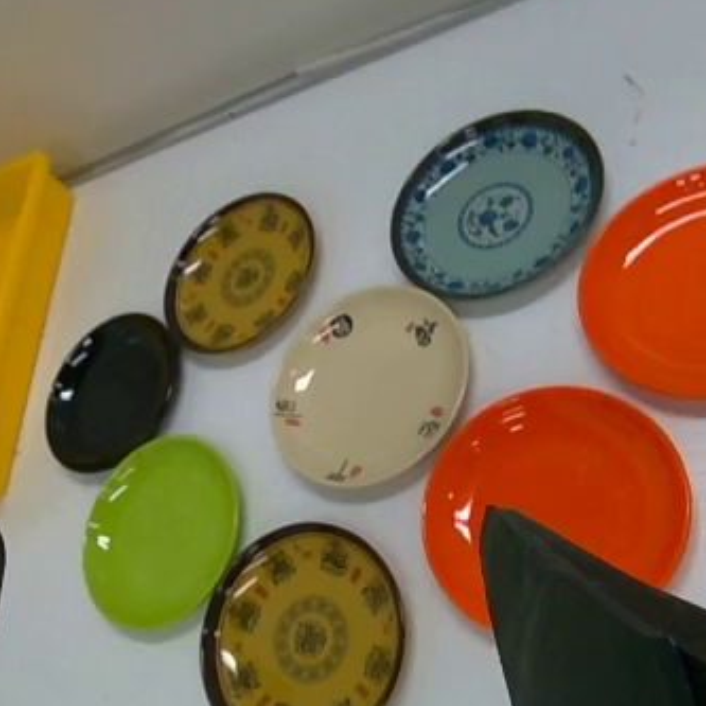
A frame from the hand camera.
how much do we shift the wrist sideways to center the fingers on the brown-gold plate seen at [304, 624]
(in m) No need to be exact. Return JSON. Positive means right. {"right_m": 0.03}
Tell me how much farther the gripper must advance to line up with the brown-gold plate seen at [304, 624]. (in m) No need to be exact. Return JSON. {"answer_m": 0.17}
